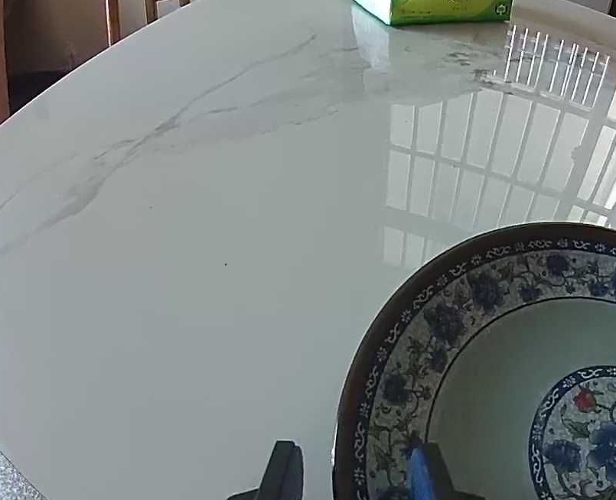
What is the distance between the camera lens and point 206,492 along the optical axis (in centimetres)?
14.0

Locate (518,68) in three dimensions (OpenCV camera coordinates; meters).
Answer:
(0.163, -0.153, 0.332)

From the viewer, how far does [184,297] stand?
0.647 feet

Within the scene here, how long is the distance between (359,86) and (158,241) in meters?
0.174

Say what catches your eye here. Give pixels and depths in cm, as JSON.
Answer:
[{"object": "blue-patterned plate", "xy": [593, 459], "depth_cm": 12.6}]

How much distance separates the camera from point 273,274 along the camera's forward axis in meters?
0.201

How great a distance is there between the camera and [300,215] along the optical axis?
8.84 inches

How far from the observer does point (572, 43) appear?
382 mm

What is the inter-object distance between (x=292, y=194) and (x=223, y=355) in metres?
0.093

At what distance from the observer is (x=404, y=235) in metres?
0.210

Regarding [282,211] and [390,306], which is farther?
[282,211]

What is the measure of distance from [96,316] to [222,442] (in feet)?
0.289

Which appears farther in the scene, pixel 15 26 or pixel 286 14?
pixel 15 26

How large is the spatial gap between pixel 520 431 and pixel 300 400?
0.256 feet

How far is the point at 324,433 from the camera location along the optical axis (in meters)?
0.151

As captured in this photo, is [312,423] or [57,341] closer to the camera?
[312,423]

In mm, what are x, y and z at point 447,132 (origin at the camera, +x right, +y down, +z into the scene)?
(81, -72, 266)

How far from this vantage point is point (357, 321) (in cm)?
18.0
